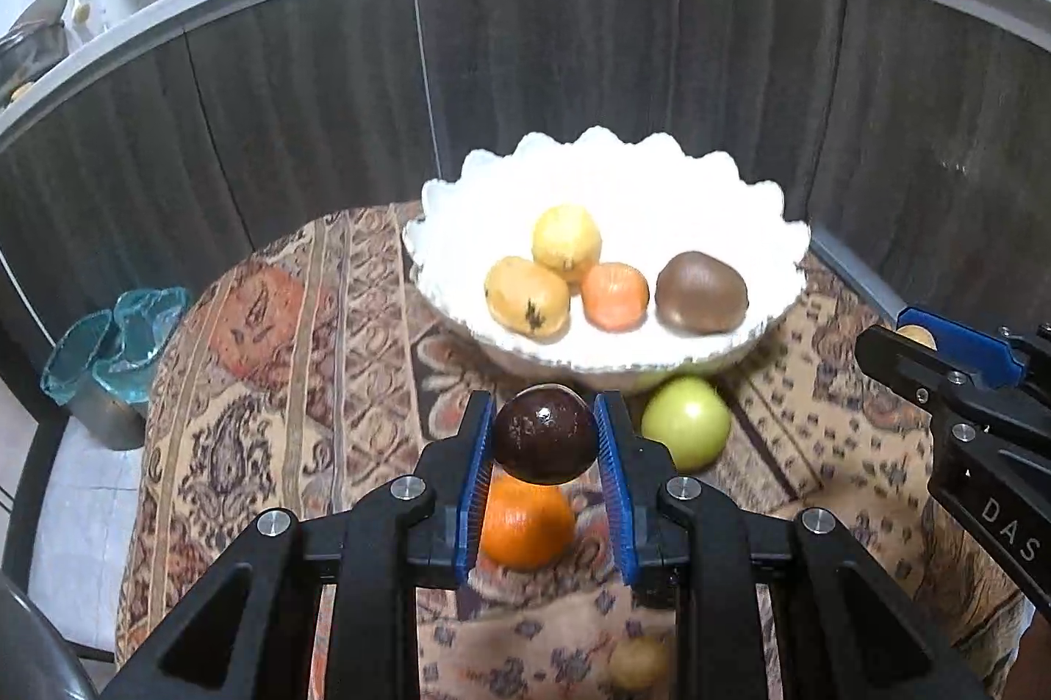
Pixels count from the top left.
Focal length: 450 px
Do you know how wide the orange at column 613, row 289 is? 43 millimetres
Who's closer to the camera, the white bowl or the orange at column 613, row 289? The orange
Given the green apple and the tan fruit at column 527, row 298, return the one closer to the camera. The green apple
